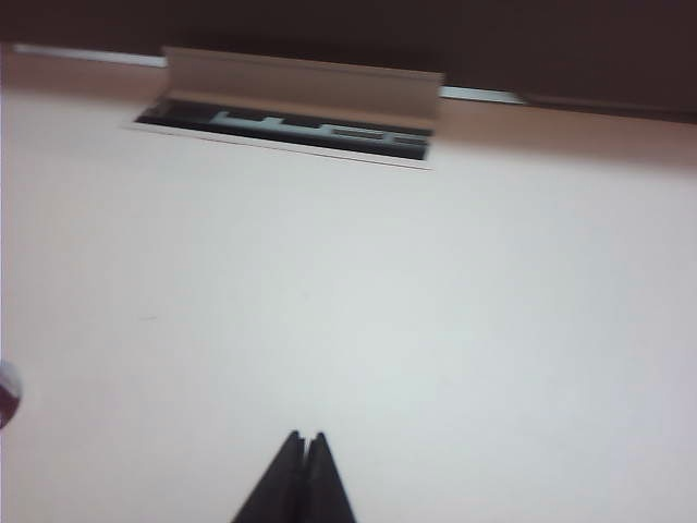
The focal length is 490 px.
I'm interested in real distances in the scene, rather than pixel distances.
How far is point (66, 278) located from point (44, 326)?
0.05 meters

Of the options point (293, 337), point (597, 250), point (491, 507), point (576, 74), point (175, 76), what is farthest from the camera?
point (175, 76)

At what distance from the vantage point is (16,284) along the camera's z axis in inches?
17.56

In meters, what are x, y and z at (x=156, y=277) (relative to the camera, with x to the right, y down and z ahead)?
(-0.179, 0.016, 0.447)

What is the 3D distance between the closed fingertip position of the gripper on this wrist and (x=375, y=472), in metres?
0.25

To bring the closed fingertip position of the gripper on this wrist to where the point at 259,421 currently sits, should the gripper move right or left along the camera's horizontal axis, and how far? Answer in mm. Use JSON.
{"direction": "left", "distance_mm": 58}

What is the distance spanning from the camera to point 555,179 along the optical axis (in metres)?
0.52

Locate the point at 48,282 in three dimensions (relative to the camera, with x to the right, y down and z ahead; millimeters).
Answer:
(-275, 20, 447)

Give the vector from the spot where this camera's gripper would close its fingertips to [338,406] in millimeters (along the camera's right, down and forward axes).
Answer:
(-3, 68, 258)

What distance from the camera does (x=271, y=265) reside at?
452 mm

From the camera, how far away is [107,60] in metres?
0.75

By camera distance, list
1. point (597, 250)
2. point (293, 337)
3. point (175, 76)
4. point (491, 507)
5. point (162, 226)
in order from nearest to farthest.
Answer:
point (491, 507), point (293, 337), point (597, 250), point (162, 226), point (175, 76)

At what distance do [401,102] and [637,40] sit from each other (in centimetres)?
26.1

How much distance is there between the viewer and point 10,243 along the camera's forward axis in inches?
19.03

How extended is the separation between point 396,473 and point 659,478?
16.5 cm

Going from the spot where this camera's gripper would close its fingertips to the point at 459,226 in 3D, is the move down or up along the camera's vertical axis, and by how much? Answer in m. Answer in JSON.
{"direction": "up", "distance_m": 0.070}

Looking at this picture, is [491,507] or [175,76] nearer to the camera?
[491,507]

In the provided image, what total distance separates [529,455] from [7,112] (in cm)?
74.2

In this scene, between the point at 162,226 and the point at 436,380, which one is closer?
the point at 436,380

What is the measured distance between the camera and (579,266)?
43.8 cm

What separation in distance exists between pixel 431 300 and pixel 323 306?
0.09m

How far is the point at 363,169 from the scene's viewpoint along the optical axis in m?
0.55

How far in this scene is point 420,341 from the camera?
0.39 meters

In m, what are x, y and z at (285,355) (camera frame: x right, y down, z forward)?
(-0.054, 0.074, 0.385)

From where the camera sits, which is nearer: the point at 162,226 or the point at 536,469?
the point at 536,469

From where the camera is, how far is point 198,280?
442mm

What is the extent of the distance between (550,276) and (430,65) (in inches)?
12.43
